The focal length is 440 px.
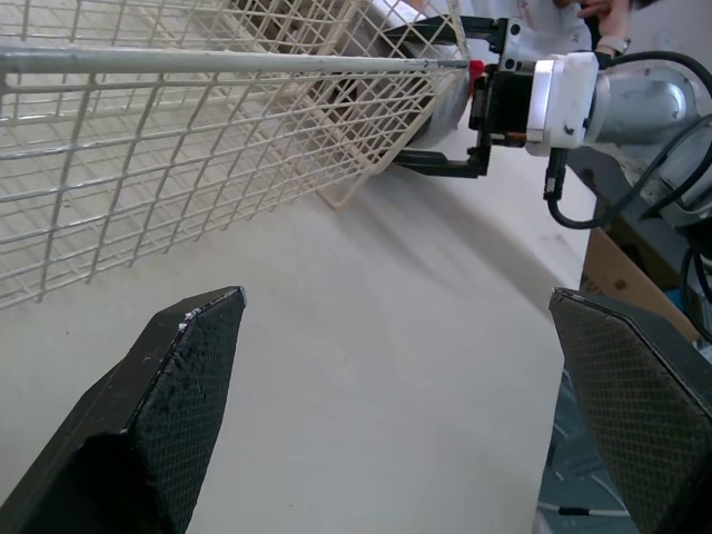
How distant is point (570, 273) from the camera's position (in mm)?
424

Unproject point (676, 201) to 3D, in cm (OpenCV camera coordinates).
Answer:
(22.3, -4.4, 30.3)

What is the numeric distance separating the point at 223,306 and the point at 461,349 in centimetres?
19.7

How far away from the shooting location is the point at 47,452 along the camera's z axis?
0.06 meters

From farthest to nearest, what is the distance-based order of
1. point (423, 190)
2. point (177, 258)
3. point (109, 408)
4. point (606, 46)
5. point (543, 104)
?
point (606, 46)
point (423, 190)
point (543, 104)
point (177, 258)
point (109, 408)

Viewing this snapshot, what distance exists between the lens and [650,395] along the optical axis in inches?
2.63

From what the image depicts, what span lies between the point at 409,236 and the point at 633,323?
228 millimetres

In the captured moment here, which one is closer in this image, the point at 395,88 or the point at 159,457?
the point at 159,457

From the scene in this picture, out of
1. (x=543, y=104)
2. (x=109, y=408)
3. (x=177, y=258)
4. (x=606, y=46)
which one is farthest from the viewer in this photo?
(x=606, y=46)

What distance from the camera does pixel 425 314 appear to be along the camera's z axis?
0.26 meters

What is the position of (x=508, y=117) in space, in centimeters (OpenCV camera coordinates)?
(9.7, -9.4, 28.0)

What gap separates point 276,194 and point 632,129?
0.784 feet

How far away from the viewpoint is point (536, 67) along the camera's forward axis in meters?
0.25

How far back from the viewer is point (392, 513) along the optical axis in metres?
0.17

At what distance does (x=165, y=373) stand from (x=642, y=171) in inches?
13.73

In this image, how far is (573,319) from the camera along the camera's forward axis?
3.54 inches

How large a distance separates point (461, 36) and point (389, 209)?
0.414 feet

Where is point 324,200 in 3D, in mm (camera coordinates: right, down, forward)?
(-20, -39, 265)

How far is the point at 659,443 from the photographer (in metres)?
0.07

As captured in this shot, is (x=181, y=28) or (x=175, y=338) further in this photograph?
(x=181, y=28)

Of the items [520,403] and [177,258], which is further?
[520,403]

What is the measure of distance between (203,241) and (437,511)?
153 mm

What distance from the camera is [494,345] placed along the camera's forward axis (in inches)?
10.98
